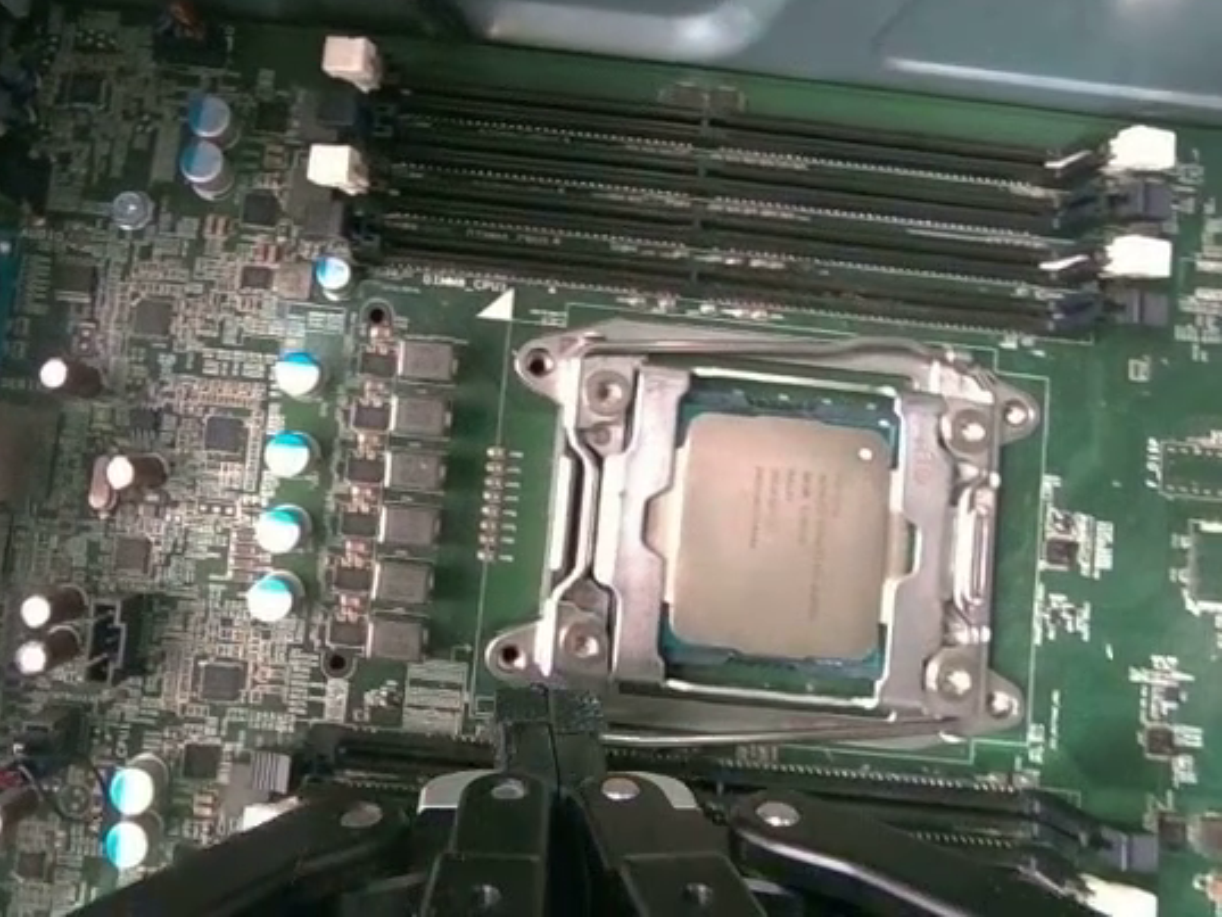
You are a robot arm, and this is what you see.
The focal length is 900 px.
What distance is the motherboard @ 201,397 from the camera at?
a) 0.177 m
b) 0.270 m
a
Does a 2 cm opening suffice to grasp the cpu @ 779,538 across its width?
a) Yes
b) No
b
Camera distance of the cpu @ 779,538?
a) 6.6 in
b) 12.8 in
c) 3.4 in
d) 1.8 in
a
